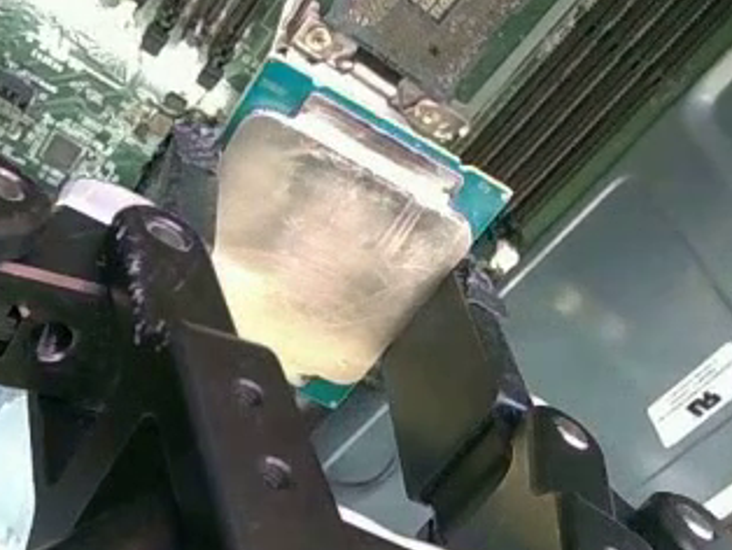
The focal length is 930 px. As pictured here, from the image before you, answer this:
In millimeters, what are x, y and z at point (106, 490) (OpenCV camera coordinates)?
(-26, 22, 90)

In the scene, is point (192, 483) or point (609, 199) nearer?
point (192, 483)

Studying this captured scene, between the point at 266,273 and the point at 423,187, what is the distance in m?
0.028

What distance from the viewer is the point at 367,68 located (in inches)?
12.06

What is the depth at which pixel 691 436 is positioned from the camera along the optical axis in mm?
251

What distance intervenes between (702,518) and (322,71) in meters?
0.215

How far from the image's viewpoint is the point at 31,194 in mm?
102

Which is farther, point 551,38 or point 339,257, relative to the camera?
point 551,38

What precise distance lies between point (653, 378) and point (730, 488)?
56 millimetres

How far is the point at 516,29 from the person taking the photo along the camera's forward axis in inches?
12.14

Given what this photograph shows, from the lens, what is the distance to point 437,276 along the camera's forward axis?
0.497 ft

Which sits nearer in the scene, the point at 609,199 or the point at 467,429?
the point at 467,429

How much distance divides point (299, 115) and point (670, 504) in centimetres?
7.3

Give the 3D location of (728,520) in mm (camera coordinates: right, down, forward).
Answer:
(84, 58, 225)

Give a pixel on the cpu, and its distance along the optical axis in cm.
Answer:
[336,250], 14.7 cm

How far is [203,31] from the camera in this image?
0.296 m

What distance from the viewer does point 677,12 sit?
30.8 centimetres

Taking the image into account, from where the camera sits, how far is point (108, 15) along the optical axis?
0.968 ft
